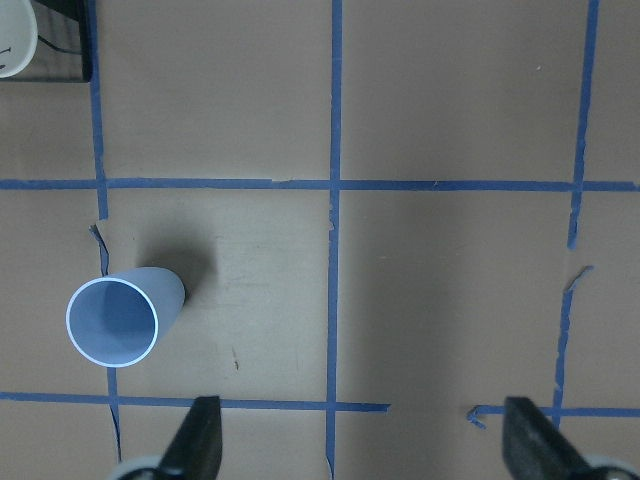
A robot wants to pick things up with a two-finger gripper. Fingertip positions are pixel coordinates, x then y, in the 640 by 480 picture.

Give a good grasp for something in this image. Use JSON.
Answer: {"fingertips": [[97, 271], [156, 353]]}

